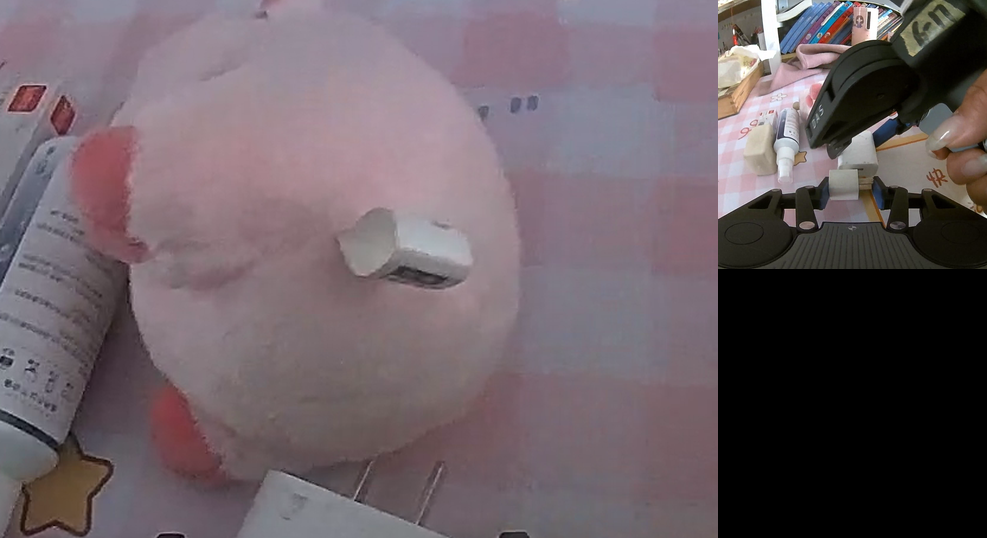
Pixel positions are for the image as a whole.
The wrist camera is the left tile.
Input: I need the width of the pink plush toy @ column 321, row 253. A rough figure will do. Don't use digits.
Output: Six centimetres
Input: how far apart the pink plush toy @ column 321, row 253 and the little white tag @ column 409, row 253
A rough figure will do. Don't use digits.
Output: Two centimetres
Input: Camera-to-little white tag @ column 409, row 253 range? A rough figure will do. Don't use digits.
Output: Eleven centimetres
